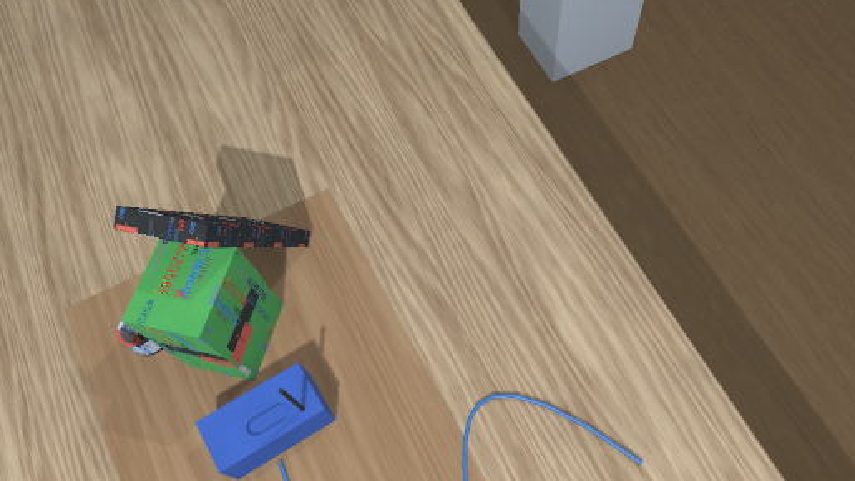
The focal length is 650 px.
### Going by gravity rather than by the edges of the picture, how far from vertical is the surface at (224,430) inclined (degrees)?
90

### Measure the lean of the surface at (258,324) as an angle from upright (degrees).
0

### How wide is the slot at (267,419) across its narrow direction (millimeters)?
17

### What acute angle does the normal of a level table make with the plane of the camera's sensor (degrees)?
62

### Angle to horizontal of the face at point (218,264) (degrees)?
1

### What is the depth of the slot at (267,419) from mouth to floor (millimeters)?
5

